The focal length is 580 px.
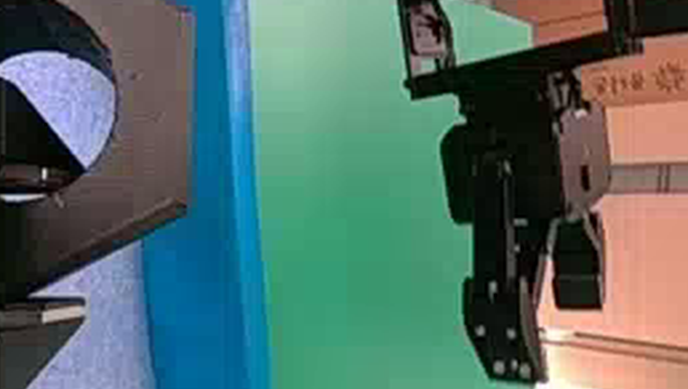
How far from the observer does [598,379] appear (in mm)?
2209

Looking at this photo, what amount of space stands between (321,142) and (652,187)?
204.5cm

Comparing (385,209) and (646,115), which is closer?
(385,209)

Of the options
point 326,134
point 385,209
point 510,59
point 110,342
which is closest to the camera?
point 510,59

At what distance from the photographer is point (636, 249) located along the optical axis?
2209mm

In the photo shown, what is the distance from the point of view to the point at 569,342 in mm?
2304

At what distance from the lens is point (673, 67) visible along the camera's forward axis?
2225 millimetres

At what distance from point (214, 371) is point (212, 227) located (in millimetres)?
91

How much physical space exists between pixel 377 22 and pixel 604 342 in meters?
2.010

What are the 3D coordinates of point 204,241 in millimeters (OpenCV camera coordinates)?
(-85, 29, 346)

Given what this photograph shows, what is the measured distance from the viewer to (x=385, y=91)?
650 mm

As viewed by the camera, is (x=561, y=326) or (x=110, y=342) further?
(x=561, y=326)

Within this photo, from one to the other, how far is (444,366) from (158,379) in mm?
460

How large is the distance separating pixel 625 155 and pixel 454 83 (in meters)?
2.267

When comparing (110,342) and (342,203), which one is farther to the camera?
(342,203)

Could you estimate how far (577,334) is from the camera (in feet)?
7.531

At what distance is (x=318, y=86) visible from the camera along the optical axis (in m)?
0.556

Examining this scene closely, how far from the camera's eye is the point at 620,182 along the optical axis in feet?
7.560

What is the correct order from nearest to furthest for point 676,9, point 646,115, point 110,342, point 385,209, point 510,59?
point 676,9
point 510,59
point 110,342
point 385,209
point 646,115

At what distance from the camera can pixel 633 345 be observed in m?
2.162

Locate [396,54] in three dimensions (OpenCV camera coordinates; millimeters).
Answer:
(57, -156, 668)

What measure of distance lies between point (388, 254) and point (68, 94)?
394 mm

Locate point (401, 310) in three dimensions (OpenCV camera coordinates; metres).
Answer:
(0.066, 0.136, 0.666)
